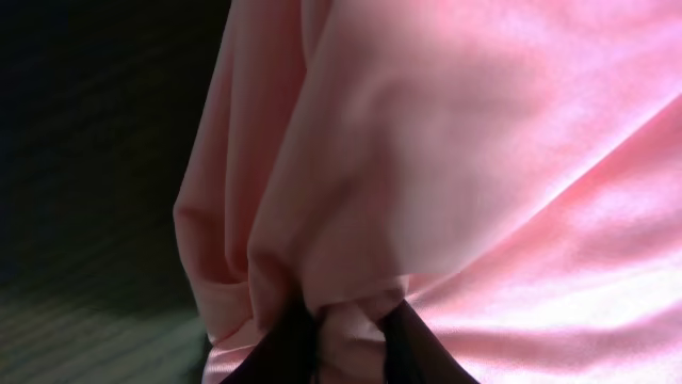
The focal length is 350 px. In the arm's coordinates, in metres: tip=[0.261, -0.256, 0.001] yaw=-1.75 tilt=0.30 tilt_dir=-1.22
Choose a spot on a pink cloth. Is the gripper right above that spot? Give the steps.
Pink cloth: at (437, 156)
Going straight down, the gripper lands at: (339, 315)
Gap right in the image ≈ 0.023 m
Gap up in the image ≈ 0.045 m
Image right, in the arm's axes = (cos(yaw), sin(yaw)) = (cos(-1.75), sin(-1.75)) = (-0.178, -0.984)
Image up, in the arm's axes = (-sin(yaw), cos(yaw)) = (0.984, -0.178)
Move = gap right × image right + gap up × image up = 0.023 × (-0.178, -0.984) + 0.045 × (0.984, -0.178) = (0.040, -0.031) m
Target = tip + move = (0.261, -0.256) + (0.040, -0.031) = (0.301, -0.287) m
Distance to move = √(0.040² + (-0.031)²) = 0.051 m
Lined up (within 0.02 m)? 0.051 ≥ 0.02, so no
